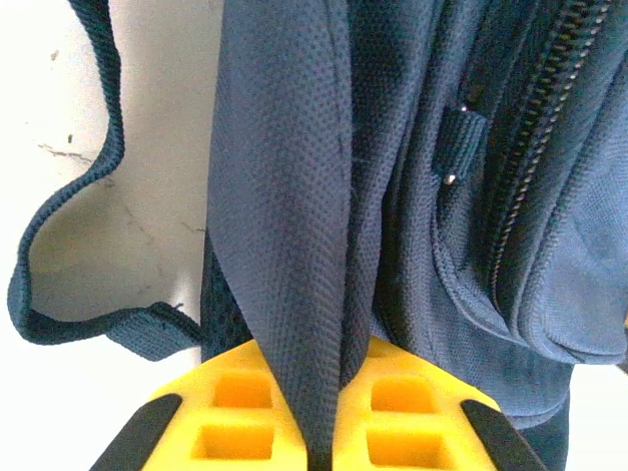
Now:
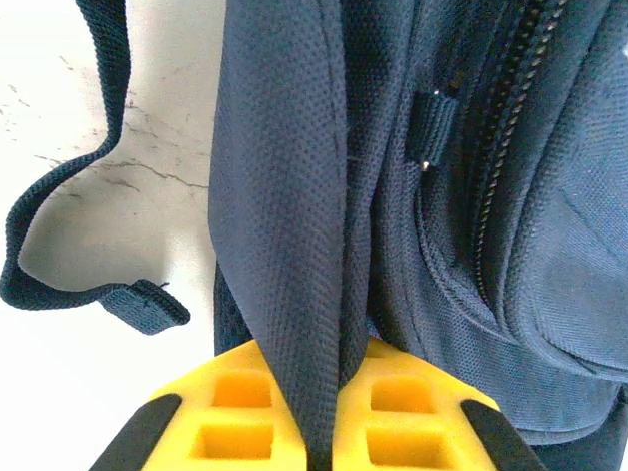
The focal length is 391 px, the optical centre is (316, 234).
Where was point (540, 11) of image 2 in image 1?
moved
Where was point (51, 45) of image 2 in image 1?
out of view
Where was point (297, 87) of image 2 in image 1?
moved
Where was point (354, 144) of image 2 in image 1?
moved
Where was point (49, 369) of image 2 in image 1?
out of view
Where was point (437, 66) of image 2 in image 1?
moved
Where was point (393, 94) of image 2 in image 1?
moved
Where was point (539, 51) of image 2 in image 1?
moved
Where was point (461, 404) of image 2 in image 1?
on the gripper
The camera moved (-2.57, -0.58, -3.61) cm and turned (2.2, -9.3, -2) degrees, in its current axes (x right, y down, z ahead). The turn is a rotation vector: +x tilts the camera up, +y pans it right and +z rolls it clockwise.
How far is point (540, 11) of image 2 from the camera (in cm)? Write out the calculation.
Same point in image 1: it moved, so can't triangulate
Depth ~ 7.8 cm
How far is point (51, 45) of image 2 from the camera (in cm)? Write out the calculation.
Same point in image 1: out of view, so can't triangulate
Depth ~ 9.5 cm
